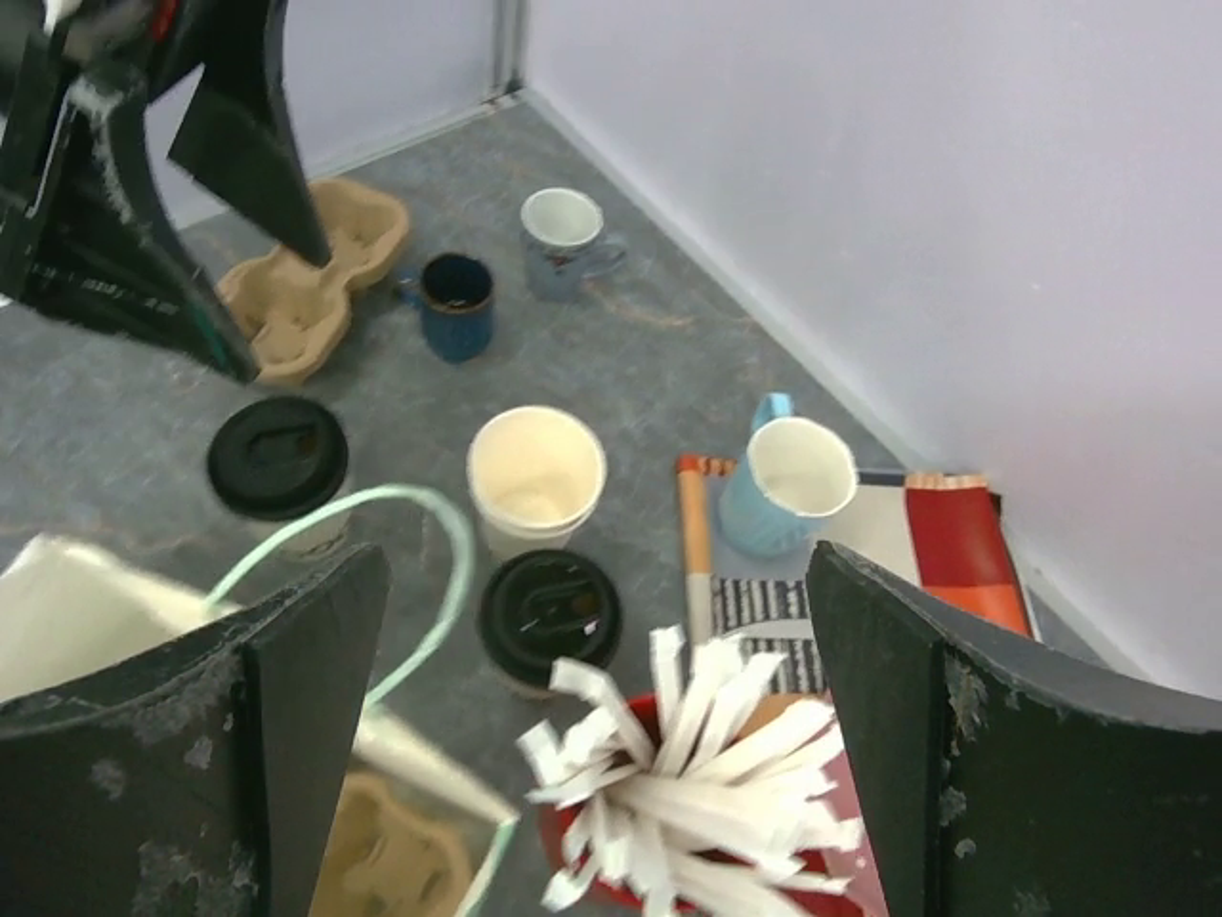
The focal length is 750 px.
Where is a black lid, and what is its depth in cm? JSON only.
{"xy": [277, 457], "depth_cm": 46.6}
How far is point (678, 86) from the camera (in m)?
0.720
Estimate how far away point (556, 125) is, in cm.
84.7
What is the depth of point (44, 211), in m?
0.237
